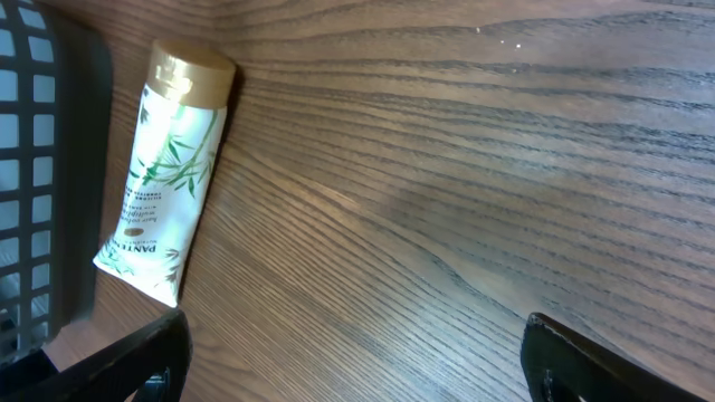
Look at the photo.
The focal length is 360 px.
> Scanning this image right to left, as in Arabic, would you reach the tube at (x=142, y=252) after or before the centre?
After.
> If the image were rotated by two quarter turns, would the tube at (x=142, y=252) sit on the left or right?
Right.
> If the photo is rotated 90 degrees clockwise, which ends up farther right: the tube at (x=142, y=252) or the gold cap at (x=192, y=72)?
The gold cap.
